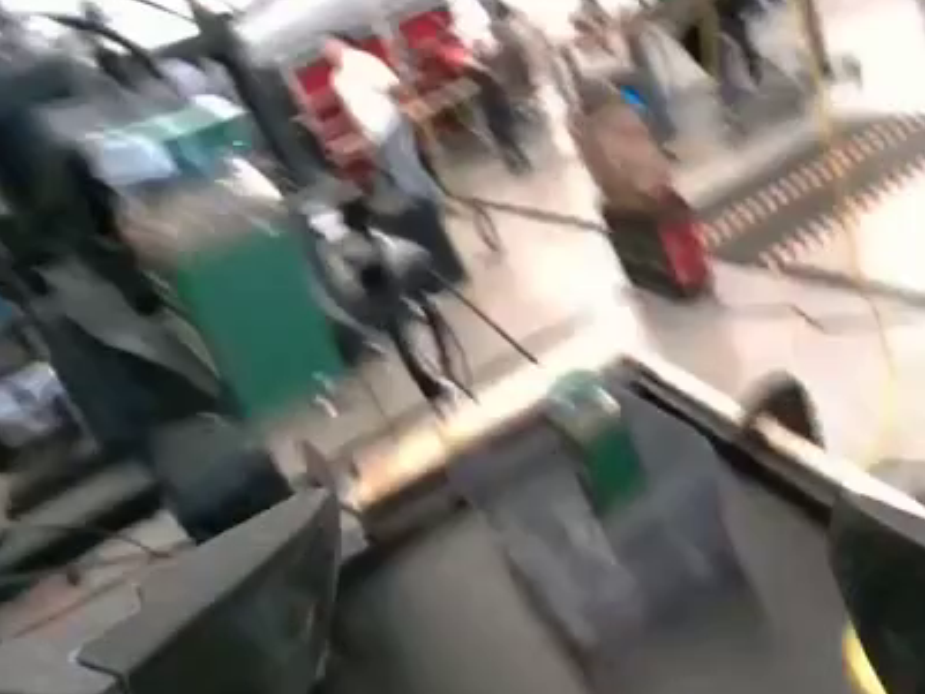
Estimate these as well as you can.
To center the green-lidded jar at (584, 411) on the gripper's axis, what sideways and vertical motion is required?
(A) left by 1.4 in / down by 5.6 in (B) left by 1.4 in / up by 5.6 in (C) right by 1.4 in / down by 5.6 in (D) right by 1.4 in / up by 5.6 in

C

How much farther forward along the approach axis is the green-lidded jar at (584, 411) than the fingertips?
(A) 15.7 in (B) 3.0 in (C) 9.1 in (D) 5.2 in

A

